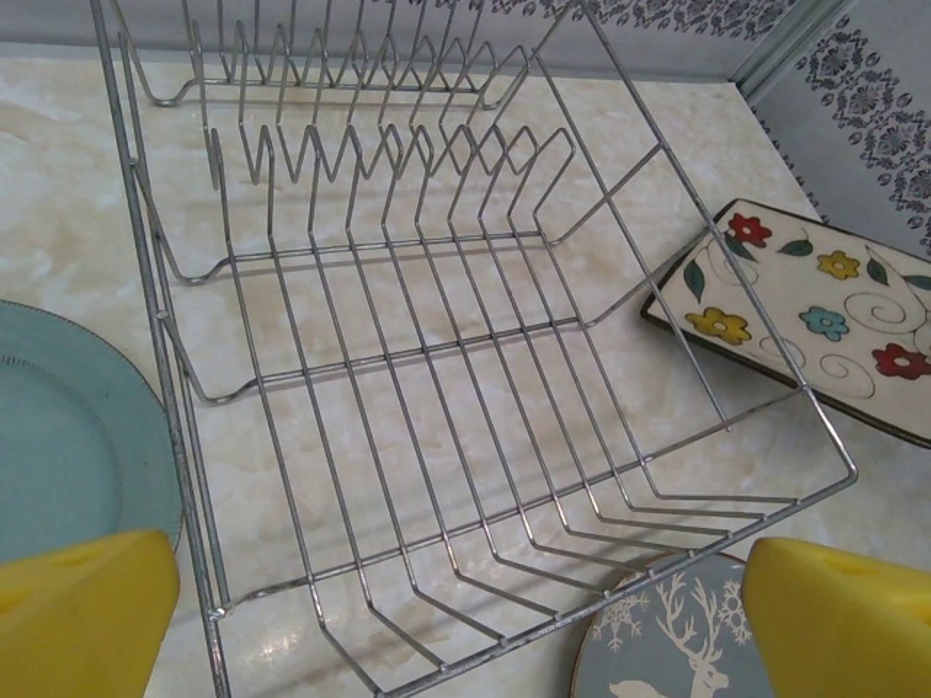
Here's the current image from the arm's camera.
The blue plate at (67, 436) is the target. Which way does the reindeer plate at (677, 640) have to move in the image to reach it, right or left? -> left
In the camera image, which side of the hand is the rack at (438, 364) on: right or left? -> left
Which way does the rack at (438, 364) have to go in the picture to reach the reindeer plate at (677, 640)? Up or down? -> down
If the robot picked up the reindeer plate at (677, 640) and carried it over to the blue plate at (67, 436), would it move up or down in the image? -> up
